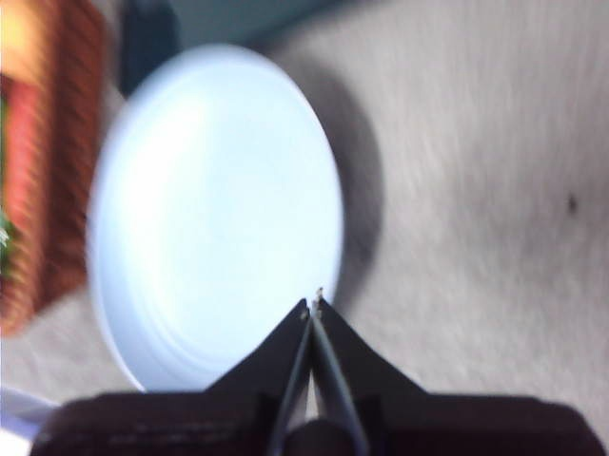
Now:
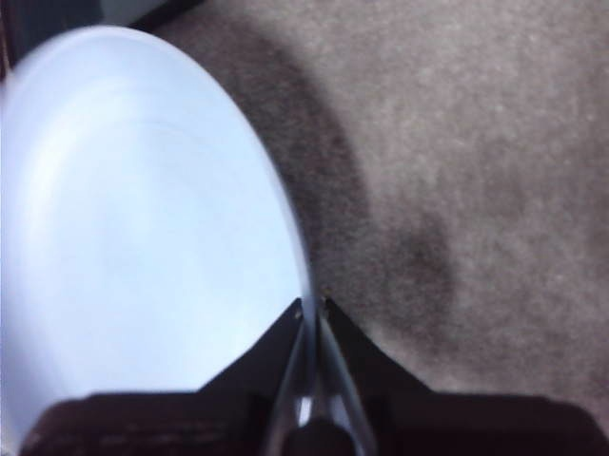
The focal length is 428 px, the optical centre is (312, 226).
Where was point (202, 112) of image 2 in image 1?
[278, 111]
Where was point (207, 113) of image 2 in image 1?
[282, 111]
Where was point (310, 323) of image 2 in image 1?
on the gripper
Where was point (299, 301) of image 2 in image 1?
on the gripper
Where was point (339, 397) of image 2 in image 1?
on the gripper
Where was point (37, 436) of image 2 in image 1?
on the gripper
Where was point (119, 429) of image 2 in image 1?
on the gripper
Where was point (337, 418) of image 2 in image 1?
on the gripper
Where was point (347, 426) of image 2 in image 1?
on the gripper
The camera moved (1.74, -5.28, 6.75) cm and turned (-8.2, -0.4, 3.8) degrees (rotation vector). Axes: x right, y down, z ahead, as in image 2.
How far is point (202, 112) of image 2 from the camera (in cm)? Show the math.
Same point in image 1: (278, 111)
Lens distortion: small
With the camera's turn undone = (278, 111) rotated by (8.2, 0.4, -3.8) degrees = (269, 45)
Shift in x = 269 - 202 = 67 px
Pixels from centre = 269 - 312 = -43 px
Depth = (focal length * move right - pixels from centre * move ahead) / shift = (428 * 1.74 - (-43) * 6.75) / 67 = (744.72 - (-290.25)) / 67 = 1034.97 / 67 = 15.4 cm
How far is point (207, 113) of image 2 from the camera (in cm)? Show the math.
Same point in image 1: (282, 111)
Lens distortion: small
With the camera's turn undone = (282, 111) rotated by (8.2, 0.4, -3.8) degrees = (274, 45)
Shift in y = 45 - 113 = -68 px
Pixels from centre = 45 - 226 = -181 px
Depth = (focal length * move down - pixels from centre * move ahead) / shift = (428 * (-5.28) - (-181) * 6.75) / (-68) = (-2259.84 - (-1221.75)) / (-68) = -1038.09 / (-68) = 15.3 cm
